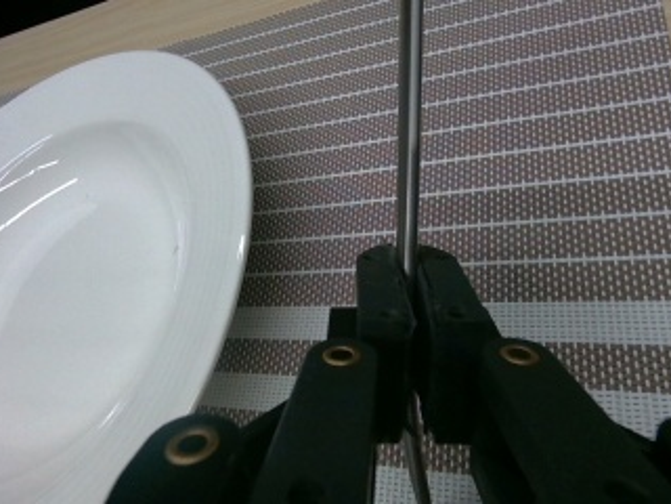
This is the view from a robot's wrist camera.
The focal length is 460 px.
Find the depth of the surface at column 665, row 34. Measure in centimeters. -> approx. 13.7 cm
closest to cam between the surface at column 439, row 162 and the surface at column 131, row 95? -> the surface at column 439, row 162
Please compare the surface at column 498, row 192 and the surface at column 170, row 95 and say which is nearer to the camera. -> the surface at column 498, row 192
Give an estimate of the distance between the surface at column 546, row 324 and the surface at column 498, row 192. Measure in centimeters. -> approx. 4.4 cm
